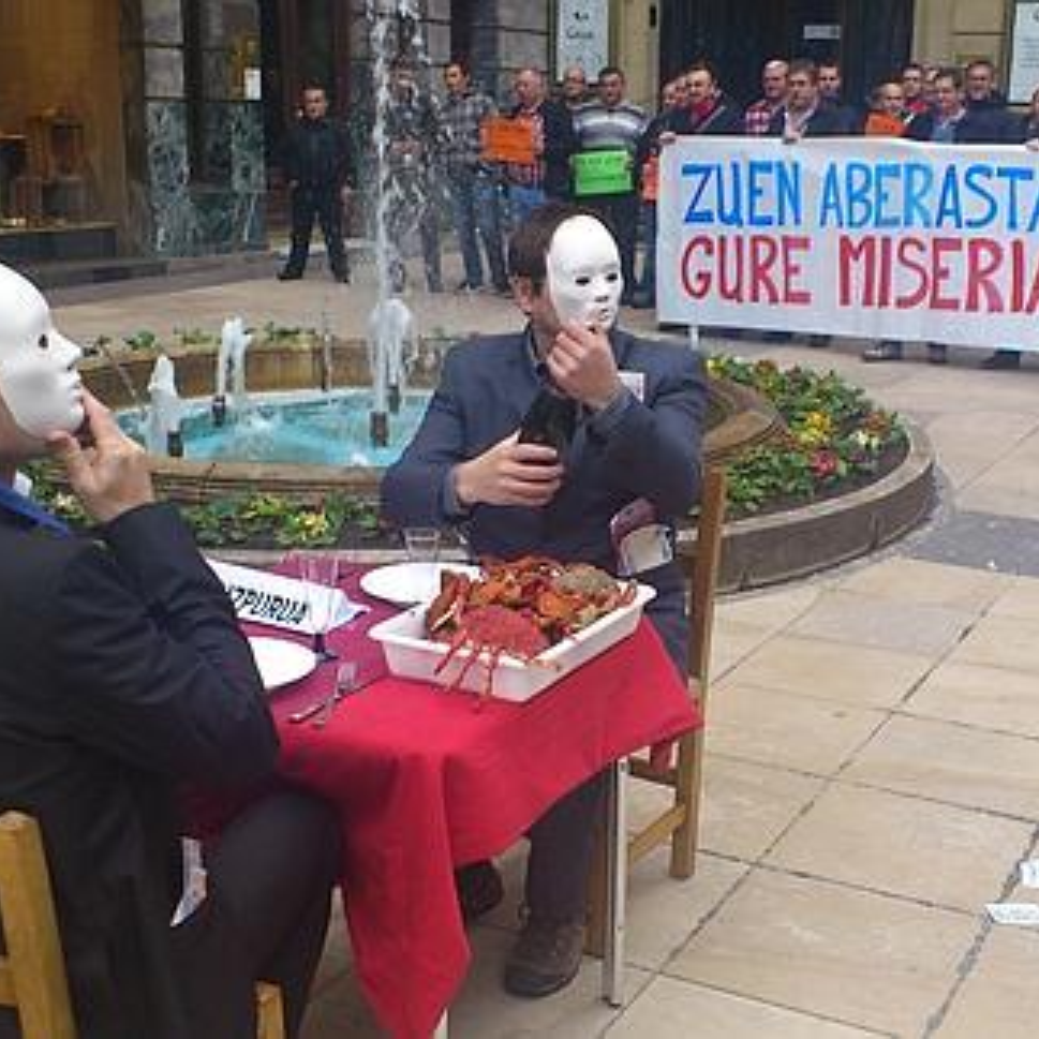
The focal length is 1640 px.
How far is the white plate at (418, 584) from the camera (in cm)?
291.2
